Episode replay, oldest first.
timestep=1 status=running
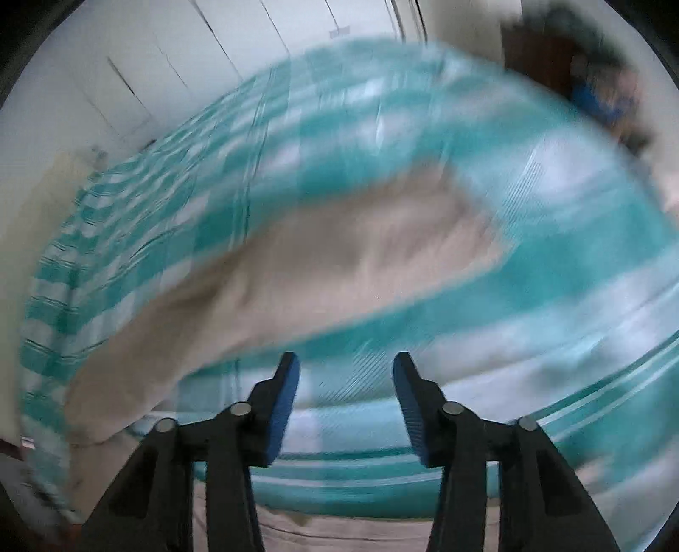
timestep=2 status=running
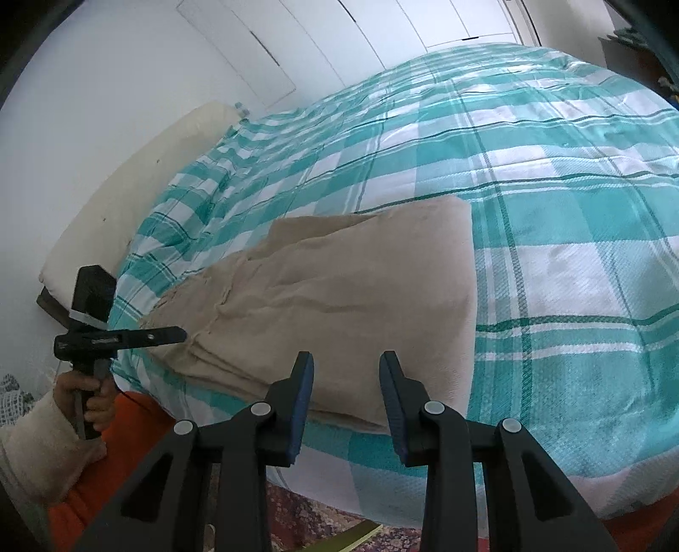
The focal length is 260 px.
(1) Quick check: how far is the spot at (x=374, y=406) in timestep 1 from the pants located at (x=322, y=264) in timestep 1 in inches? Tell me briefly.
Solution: Estimated: 6.0 inches.
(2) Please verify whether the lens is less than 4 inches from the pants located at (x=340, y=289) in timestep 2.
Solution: No.
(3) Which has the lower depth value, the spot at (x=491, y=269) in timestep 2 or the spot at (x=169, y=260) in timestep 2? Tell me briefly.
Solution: Looks like the spot at (x=491, y=269) in timestep 2.
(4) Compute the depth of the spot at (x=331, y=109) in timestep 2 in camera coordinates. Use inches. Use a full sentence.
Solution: The camera is 36.4 inches from the spot at (x=331, y=109) in timestep 2.
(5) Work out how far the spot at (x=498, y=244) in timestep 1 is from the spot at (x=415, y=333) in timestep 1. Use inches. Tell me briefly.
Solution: About 4.8 inches apart.
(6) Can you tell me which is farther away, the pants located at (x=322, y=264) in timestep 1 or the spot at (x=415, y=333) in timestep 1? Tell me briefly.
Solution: That would be the pants located at (x=322, y=264) in timestep 1.
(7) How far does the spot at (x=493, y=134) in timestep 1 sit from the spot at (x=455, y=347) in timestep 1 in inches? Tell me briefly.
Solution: Estimated: 11.8 inches.
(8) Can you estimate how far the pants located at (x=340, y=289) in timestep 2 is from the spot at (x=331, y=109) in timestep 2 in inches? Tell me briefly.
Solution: roughly 41.9 inches
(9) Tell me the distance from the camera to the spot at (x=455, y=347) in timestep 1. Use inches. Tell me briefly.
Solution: About 8.0 inches.
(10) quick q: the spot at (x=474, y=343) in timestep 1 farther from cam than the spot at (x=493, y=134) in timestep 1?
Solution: No.
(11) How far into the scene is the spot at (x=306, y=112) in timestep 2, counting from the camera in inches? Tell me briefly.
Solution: Roughly 45.0 inches.
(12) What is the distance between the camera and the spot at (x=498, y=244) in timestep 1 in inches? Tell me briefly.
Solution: 8.7 inches from the camera.
